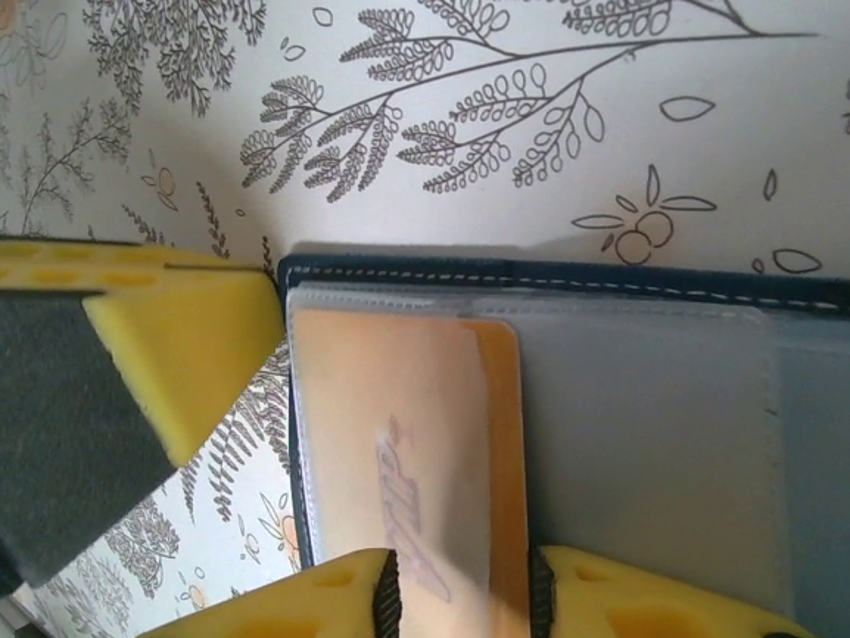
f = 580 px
Give the straight-line distance between the thin orange-tan credit card near x=408, y=401 and the tool tip. 2.9 centimetres
Gripper needs to face the card holder near x=725, y=423. What's the shift across and up/down? right by 3.4 centimetres, then up by 3.1 centimetres
Give me the depth of the card holder near x=725, y=423. 7.5 centimetres
